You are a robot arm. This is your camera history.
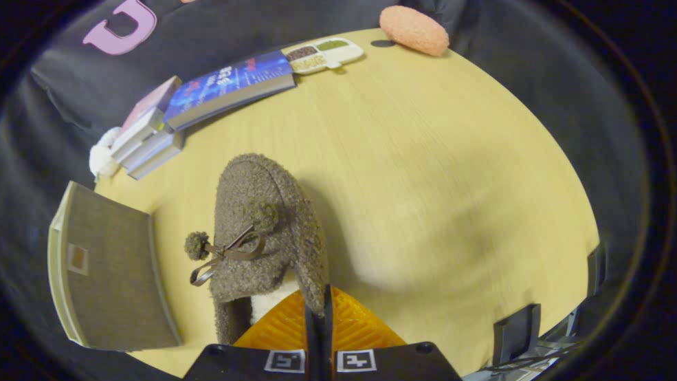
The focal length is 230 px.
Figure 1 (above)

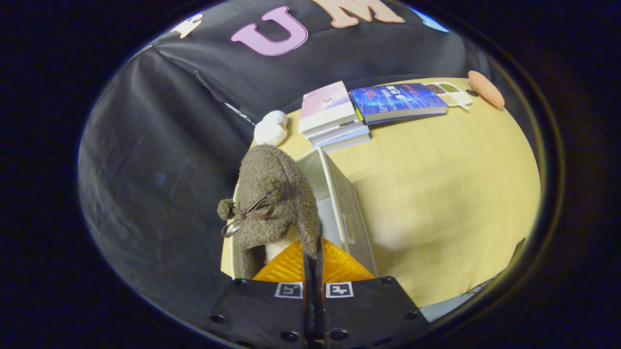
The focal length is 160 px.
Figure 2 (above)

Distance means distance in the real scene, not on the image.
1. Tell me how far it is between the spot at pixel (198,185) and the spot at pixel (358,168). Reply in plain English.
A straight line from the spot at pixel (198,185) to the spot at pixel (358,168) would be 67.1 cm long.
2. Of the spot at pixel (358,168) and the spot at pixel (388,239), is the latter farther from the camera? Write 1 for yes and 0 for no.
0
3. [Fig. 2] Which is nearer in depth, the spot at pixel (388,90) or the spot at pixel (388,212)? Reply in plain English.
Measured from the camera, the closer of the spot at pixel (388,90) and the spot at pixel (388,212) is the spot at pixel (388,212).
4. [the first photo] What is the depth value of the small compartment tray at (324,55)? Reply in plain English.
By my estimate, the small compartment tray at (324,55) is 40.4 cm from the camera.
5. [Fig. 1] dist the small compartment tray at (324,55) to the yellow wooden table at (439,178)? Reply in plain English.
distance from the small compartment tray at (324,55) to the yellow wooden table at (439,178) is roughly 38.4 cm
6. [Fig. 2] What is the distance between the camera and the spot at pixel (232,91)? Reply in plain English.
Relative to the camera, the spot at pixel (232,91) sits at a depth of 64.7 cm.
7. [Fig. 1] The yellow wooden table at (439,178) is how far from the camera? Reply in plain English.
Measured from the camera, the yellow wooden table at (439,178) is 24.1 cm away.
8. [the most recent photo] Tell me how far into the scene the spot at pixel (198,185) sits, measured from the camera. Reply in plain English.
The camera is separated from the spot at pixel (198,185) by 58.6 cm.
